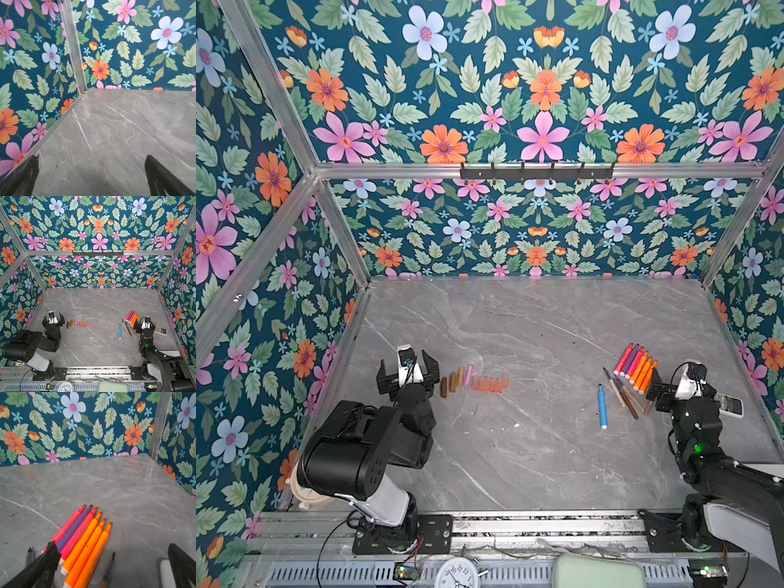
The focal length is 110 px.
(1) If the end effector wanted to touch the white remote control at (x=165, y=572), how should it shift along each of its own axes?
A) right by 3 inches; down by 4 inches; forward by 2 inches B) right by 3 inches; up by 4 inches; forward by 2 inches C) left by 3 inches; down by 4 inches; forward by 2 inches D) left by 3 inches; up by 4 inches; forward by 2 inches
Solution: A)
